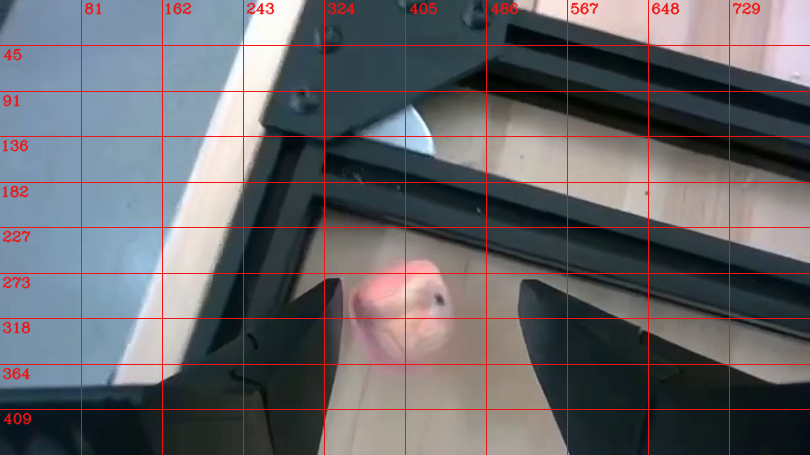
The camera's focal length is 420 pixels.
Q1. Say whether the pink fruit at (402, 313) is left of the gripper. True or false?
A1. True.

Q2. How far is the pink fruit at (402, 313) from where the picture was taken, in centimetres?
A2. 11.3

